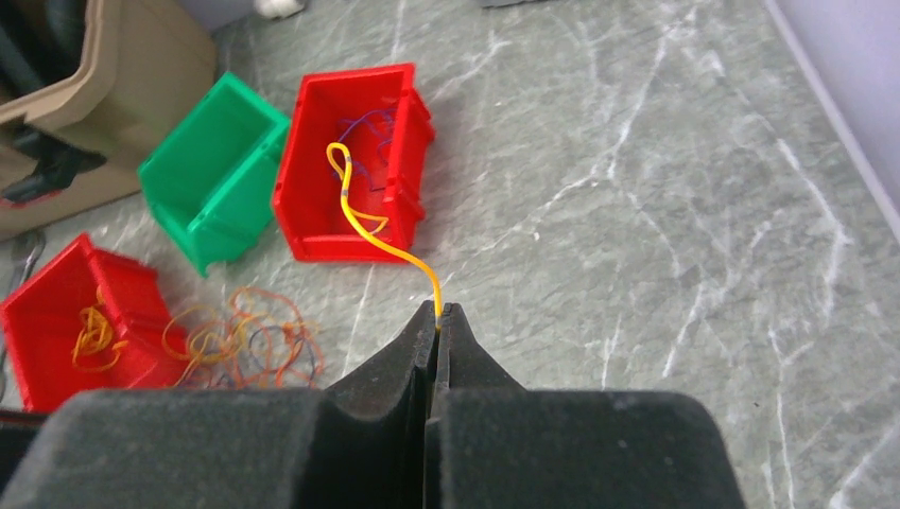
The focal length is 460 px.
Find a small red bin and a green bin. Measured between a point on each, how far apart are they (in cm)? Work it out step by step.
Small red bin: at (369, 94), depth ≈ 45.9 cm
Green bin: at (207, 174), depth ≈ 52.8 cm
Difference across the image ≈ 21.2 cm
Depth difference = 52.8 - 45.9 = 6.9 cm
Distance = √(difference across the image² + depth difference²) = √(21.2² + 6.9²) = 22.3 cm
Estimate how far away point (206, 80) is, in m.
0.57
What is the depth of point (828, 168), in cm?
37.5
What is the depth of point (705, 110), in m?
0.42
